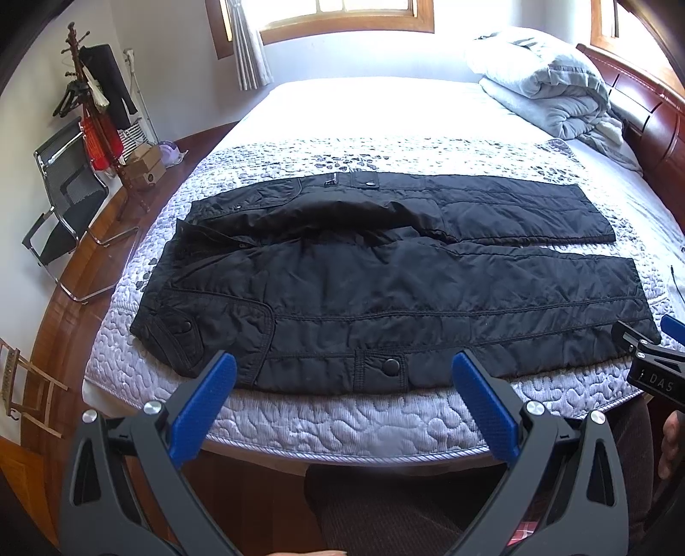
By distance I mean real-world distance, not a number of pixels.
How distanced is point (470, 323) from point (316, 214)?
261mm

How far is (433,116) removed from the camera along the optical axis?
0.774 m

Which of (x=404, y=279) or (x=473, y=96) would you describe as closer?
(x=404, y=279)

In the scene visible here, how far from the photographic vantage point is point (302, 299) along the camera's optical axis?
326 millimetres

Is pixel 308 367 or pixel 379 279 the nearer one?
pixel 308 367

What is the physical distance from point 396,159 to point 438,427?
56.0cm

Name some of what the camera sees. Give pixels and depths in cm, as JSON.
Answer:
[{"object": "bed", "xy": [342, 423], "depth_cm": 24.7}]

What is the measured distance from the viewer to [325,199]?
0.380 m

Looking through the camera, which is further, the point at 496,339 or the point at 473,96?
the point at 473,96

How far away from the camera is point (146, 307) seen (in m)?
0.319

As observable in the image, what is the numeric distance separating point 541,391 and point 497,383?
25.9cm

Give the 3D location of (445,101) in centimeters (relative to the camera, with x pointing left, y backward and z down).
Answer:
(-44.4, -88.6, -78.5)

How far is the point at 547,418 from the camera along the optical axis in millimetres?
58

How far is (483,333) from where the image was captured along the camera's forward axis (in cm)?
28.2

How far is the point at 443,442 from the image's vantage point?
22.5cm

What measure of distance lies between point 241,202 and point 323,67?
5.697 feet

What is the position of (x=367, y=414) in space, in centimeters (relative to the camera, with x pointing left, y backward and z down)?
(-2.5, -25.1, 14.1)

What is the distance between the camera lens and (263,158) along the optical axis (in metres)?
0.629
